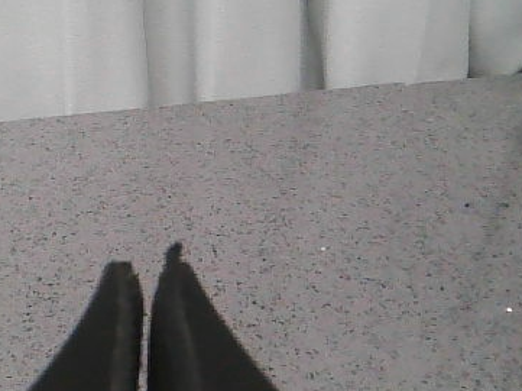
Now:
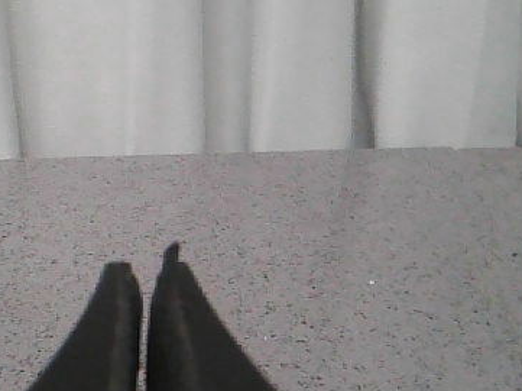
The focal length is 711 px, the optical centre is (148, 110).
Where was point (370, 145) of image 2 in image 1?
[320, 84]
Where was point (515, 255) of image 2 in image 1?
[467, 206]
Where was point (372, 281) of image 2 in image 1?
[323, 247]
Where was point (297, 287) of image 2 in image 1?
[247, 261]
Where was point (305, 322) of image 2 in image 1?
[256, 301]
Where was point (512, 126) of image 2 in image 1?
[464, 56]
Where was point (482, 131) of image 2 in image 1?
[433, 63]
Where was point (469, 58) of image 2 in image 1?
out of view
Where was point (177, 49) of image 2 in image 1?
[112, 1]
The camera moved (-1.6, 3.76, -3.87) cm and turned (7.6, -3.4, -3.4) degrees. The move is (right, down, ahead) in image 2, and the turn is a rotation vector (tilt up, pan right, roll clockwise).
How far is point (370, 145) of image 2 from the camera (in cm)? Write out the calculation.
Match in image 1: (320, 84)
Lens distortion: small
Without the rotation = (320, 84) rotated by (-7.6, 3.4, 3.4) degrees = (365, 191)
Parallax in y = 191 − 145 = 46 px
Pixels from centre = 191 − 110 = 81 px
Depth = (focal length × move down − pixels from centre × move ahead) / parallax = (711 × 3.76 − 81 × (-3.87)) / 46 = (2673.36 − (-313.47)) / 46 = 2986.83 / 46 = 64.9 cm
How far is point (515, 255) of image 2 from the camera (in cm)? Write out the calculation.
Match in image 1: (467, 206)
Lens distortion: small
Without the rotation = (467, 206) rotated by (-7.6, 3.4, 3.4) degrees = (520, 330)
Parallax in y = 330 − 255 = 75 px
Pixels from centre = 330 − 110 = 220 px
Depth = (focal length × move down − pixels from centre × move ahead) / parallax = (711 × 3.76 − 220 × (-3.87)) / 75 = (2673.36 − (-851.4)) / 75 = 3524.76 / 75 = 47.0 cm
